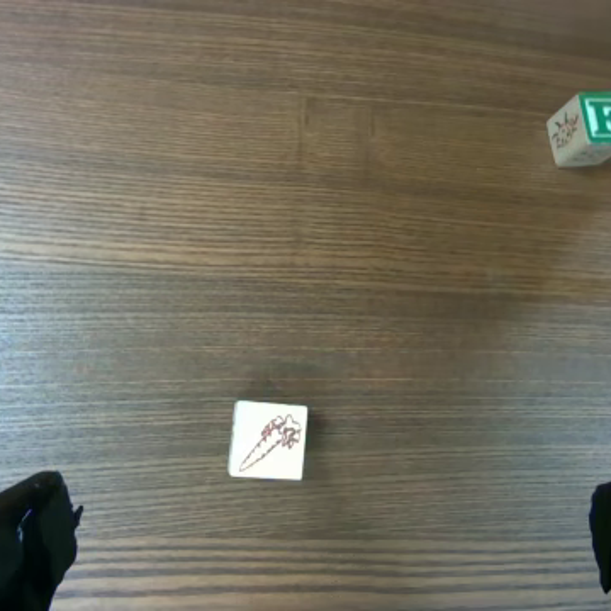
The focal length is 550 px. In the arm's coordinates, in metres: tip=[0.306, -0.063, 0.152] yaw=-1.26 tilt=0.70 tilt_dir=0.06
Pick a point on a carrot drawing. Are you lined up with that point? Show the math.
Carrot drawing: pixel (269, 440)
Where the gripper would land if it went straight down: (272, 458)
Error right in the image: about -0.002 m
Error up in the image: about 0.007 m
Image right, in the arm's axes = (cos(yaw), sin(yaw)) = (cos(-1.26), sin(-1.26)) = (0.306, -0.952)
Image up, in the arm's axes = (-sin(yaw), cos(yaw)) = (0.952, 0.306)
Move = error right * image right + error up * image up = -0.002 * (0.306, -0.952) + 0.007 * (0.952, 0.306) = (0.006, 0.004) m
Goal = tip + move = (0.306, -0.063) + (0.006, 0.004) = (0.312, -0.059) m
Length of the move = sqrt(0.006^2 + 0.004^2) = 0.007 m
Lined up (within 0.02 m)? 0.007 < 0.02, so yes
